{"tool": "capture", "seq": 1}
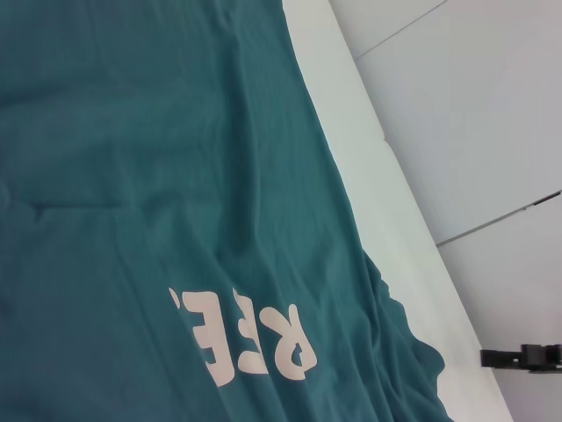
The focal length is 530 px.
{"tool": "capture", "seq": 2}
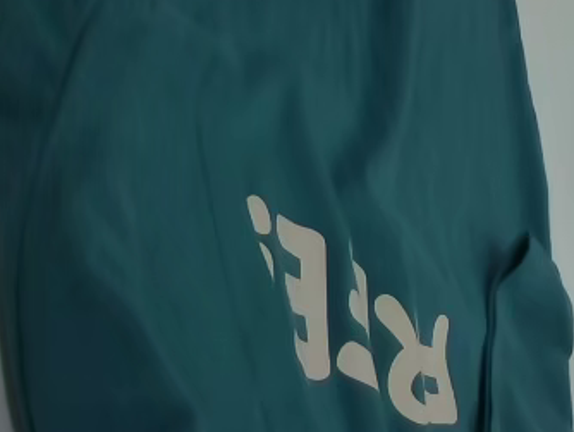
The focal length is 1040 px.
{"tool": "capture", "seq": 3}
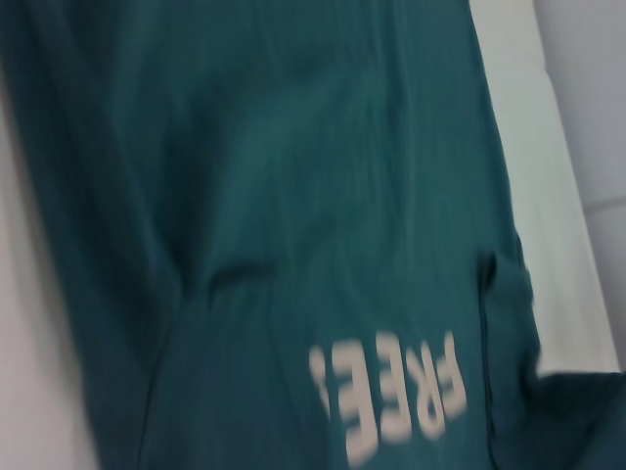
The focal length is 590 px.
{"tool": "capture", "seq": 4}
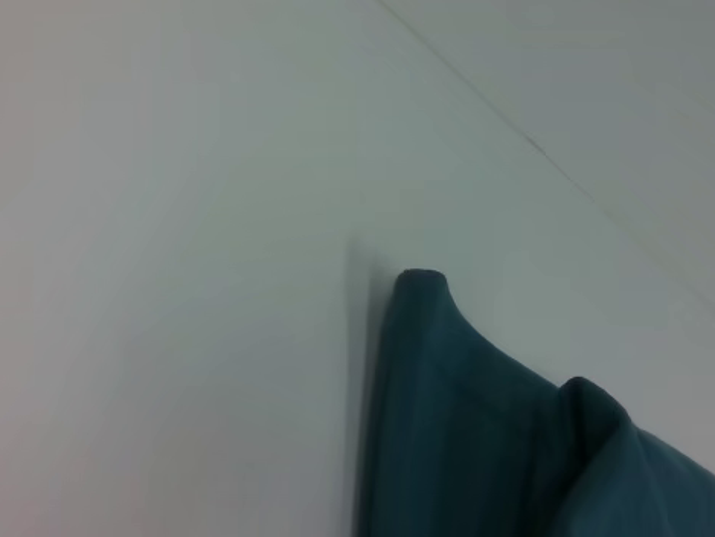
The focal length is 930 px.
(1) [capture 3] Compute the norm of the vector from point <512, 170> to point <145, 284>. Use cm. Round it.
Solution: Straight line: 49 cm.
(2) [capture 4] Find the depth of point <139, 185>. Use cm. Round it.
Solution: I'd estimate 21 cm.
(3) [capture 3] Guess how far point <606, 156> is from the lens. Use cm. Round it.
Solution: Approximately 84 cm.
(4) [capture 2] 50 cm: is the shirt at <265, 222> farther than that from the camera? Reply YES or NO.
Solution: NO
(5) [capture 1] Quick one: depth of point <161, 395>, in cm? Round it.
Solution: 27 cm from the camera.
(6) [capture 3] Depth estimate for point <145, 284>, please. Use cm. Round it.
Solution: About 22 cm from the camera.
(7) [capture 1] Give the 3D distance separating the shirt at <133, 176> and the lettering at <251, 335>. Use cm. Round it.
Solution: They're about 12 cm apart.
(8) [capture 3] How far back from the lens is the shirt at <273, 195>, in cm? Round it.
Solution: Looks like 30 cm.
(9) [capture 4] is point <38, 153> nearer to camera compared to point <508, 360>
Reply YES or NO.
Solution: YES
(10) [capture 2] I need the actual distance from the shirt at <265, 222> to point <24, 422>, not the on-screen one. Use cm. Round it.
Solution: Best guess: 13 cm.
